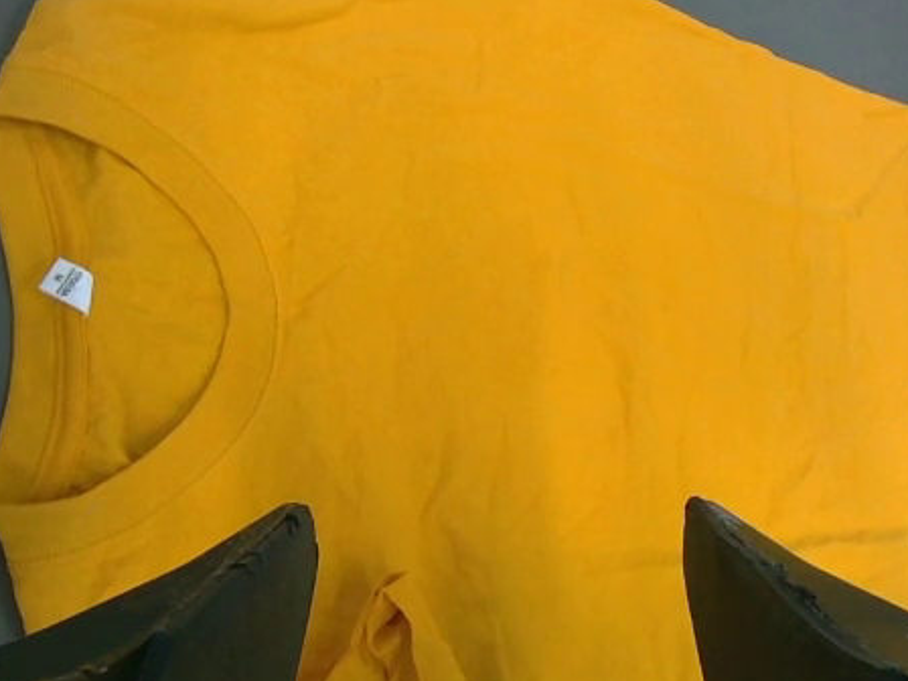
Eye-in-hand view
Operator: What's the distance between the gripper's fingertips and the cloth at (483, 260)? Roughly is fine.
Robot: around 26 centimeters
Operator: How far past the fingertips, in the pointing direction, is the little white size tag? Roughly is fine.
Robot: around 13 centimeters
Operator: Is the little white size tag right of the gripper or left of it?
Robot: left
